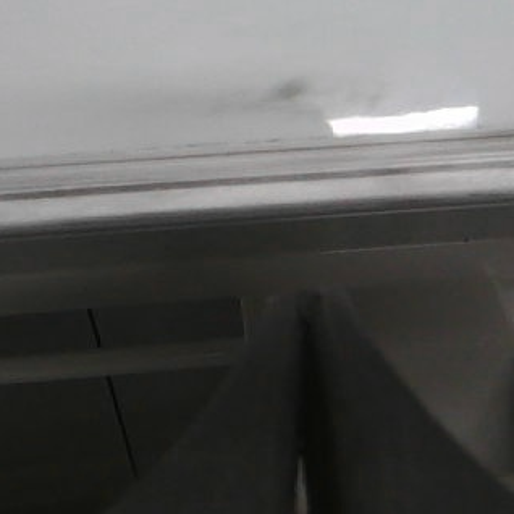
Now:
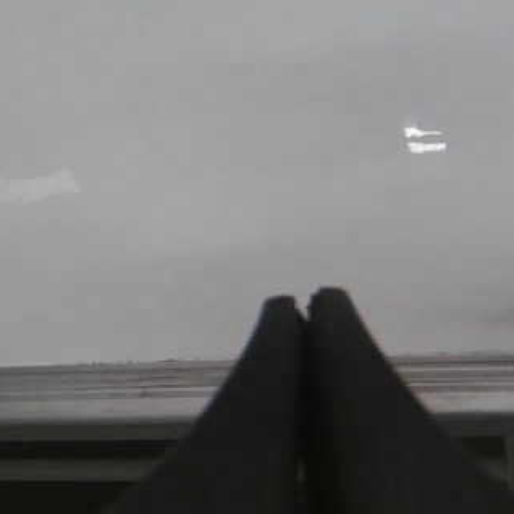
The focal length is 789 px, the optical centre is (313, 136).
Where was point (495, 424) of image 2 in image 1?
[211, 223]
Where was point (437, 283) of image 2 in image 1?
[150, 64]
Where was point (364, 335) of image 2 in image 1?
on the gripper
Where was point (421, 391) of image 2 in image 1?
[126, 190]
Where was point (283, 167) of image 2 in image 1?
out of view
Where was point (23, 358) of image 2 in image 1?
out of view
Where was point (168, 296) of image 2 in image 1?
out of view
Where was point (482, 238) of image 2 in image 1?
[203, 11]
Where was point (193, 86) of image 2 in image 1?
out of view
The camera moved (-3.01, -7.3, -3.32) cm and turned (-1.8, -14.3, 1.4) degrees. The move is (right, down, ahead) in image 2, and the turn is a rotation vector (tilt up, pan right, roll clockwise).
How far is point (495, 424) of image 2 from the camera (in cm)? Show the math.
In image 1: (211, 223)
Lens distortion: small
With the camera's turn undone = (211, 223) rotated by (1.8, 14.3, -1.4) degrees = (411, 198)
Parallax in y = 198 − 424 = -226 px
Pixels from centre = 198 − 136 = 62 px
Depth = (focal length × move down − pixels from centre × move ahead) / parallax = (789 × (-7.3) − 62 × (-3.32)) / (-226) = (-5759.7 − (-205.84)) / (-226) = -5553.86 / (-226) = 24.6 cm
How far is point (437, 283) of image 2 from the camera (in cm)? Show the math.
In image 1: (150, 64)
Lens distortion: small
With the camera's turn undone = (150, 64) rotated by (1.8, 14.3, -1.4) degrees = (347, 42)
Parallax in y = 42 − 283 = -241 px
Pixels from centre = 42 − 136 = -94 px
Depth = (focal length × move down − pixels from centre × move ahead) / parallax = (789 × (-7.3) − (-94) × (-3.32)) / (-241) = (-5759.7 − 312.08) / (-241) = -6071.78 / (-241) = 25.2 cm
